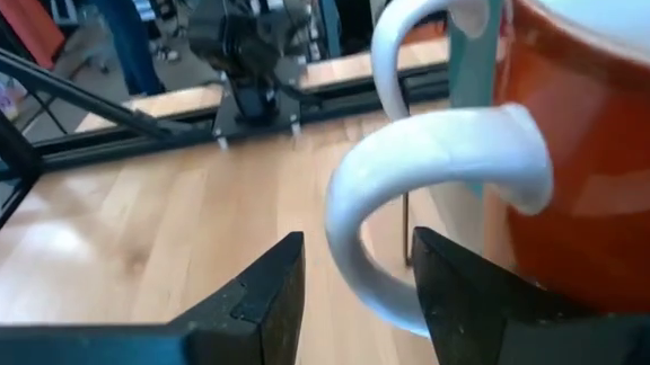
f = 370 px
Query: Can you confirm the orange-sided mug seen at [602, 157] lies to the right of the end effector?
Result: Yep
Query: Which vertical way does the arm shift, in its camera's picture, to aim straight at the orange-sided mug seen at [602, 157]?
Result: Up
